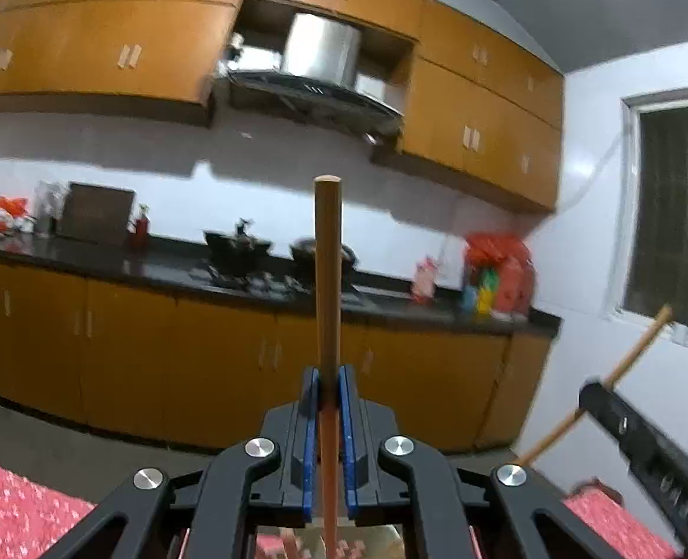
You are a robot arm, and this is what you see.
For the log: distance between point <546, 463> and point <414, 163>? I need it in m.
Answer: 1.82 metres.
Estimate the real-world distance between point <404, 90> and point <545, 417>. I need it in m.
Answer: 1.93 metres.
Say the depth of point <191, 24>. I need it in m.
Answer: 1.22 metres.
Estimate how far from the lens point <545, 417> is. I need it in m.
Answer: 1.74 metres.
